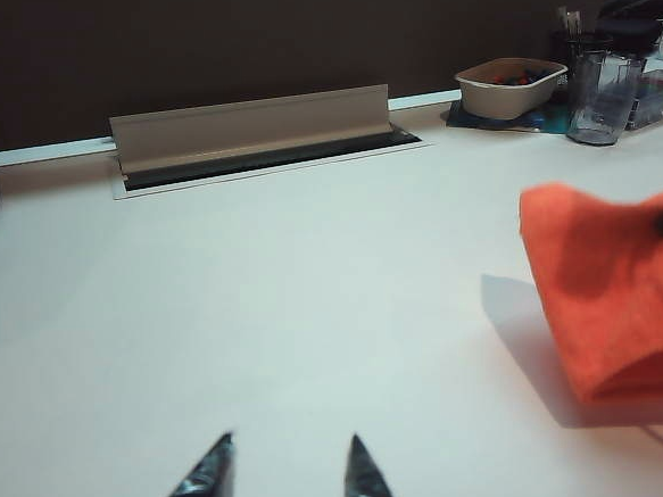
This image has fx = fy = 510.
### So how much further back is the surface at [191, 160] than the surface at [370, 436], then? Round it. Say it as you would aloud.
thirty-six centimetres

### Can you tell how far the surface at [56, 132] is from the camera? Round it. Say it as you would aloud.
sixty-four centimetres

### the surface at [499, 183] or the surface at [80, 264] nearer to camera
the surface at [80, 264]

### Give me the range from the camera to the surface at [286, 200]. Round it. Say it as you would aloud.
fifty-four centimetres

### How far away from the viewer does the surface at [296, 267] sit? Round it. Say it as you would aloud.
forty-three centimetres

